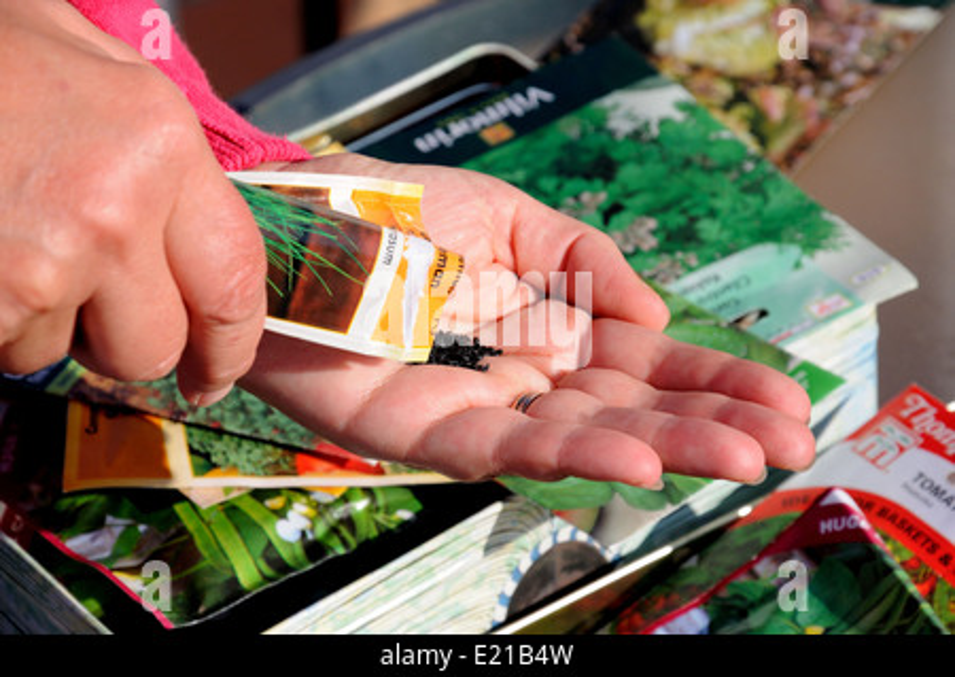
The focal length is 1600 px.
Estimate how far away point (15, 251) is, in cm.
37.3
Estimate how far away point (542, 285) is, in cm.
51.7
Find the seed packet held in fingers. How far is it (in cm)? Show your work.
Position in the image: (351, 262)
Edges: (236, 172), (433, 332)
Span in pixels = √((433 - 236)² + (332 - 172)²) = 254 px
Physical span ≈ 7.2 cm
Depth = focal length · physical span / span in pixels = 1600 · 7.2 / 254 = 45.4 cm
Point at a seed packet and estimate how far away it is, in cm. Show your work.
Position in the image: (204, 461)
Edges: (60, 444), (446, 478)
Span in pixels = √((446 - 60)² + (478 - 444)²) = 387 px
Physical span ≈ 12.5 cm
Depth = focal length · physical span / span in pixels = 1600 · 12.5 / 387 = 51.7 cm
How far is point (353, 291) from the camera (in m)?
0.453
